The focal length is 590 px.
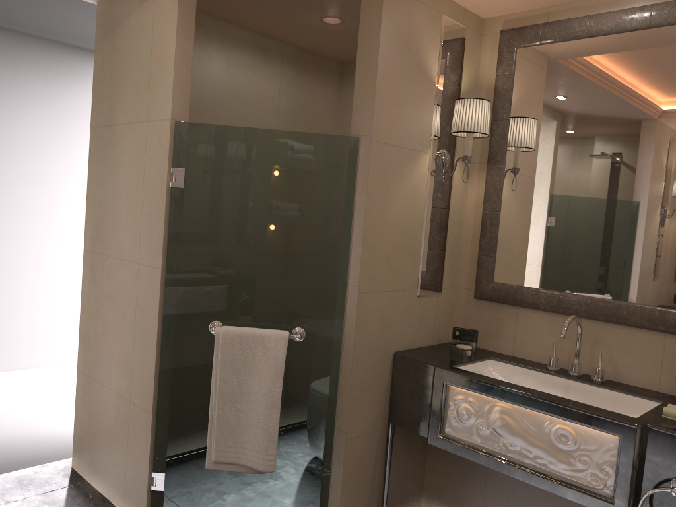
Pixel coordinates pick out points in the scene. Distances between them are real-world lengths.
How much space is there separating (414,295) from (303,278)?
3.02m

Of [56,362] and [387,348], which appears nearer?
[387,348]

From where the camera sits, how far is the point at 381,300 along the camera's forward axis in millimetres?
2589

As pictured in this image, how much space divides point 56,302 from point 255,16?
3.06m

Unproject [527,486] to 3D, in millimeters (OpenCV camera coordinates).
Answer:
(841, 1038, 2603)

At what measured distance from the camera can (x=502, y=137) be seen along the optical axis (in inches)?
111

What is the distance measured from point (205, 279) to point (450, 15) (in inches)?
145

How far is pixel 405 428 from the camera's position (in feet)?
8.63

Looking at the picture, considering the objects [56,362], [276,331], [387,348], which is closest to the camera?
[276,331]

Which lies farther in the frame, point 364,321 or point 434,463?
point 434,463

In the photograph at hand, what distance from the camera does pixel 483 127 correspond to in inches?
103

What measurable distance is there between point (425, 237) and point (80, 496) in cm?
207

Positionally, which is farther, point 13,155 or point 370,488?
point 13,155

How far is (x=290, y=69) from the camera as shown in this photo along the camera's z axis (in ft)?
12.1

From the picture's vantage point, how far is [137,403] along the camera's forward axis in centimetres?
263

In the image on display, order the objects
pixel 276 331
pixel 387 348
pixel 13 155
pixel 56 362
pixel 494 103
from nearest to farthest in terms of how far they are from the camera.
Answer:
pixel 276 331, pixel 387 348, pixel 494 103, pixel 13 155, pixel 56 362

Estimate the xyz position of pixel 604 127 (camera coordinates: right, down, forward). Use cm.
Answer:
(114, -54, 251)

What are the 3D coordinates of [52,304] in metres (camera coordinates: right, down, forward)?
(-2.37, 0.42, 4.86)

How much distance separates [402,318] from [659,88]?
1434mm

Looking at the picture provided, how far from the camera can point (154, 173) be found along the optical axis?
100 inches

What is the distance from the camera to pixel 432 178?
2753 millimetres

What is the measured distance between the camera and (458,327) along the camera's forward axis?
2861 mm

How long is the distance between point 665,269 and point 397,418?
4.22 feet
